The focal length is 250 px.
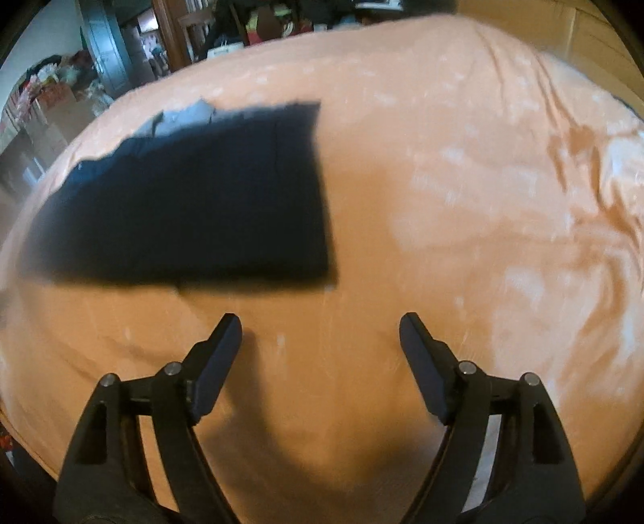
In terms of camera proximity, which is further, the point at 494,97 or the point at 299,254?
the point at 494,97

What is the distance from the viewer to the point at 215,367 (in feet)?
0.254

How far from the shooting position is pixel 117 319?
0.126 m

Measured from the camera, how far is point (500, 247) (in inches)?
5.13

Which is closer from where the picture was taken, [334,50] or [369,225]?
[369,225]

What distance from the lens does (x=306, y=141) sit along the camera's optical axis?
17.3 cm

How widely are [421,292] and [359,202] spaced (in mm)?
72

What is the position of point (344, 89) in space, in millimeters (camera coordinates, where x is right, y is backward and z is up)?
(35, -271, 229)

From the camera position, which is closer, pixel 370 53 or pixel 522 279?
pixel 522 279

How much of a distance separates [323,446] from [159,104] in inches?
24.75

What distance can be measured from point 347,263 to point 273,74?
40.1 cm

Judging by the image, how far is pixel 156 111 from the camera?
350mm

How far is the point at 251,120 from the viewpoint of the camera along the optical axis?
19.6 cm

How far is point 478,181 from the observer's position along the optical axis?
16.2 centimetres

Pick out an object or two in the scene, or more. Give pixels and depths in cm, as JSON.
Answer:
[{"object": "orange bedsheet", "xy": [443, 242], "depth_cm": 13.8}]

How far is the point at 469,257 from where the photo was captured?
0.427ft

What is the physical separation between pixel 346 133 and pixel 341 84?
0.493 ft

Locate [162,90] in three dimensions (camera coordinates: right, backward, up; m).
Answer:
(-0.446, -0.474, 0.490)
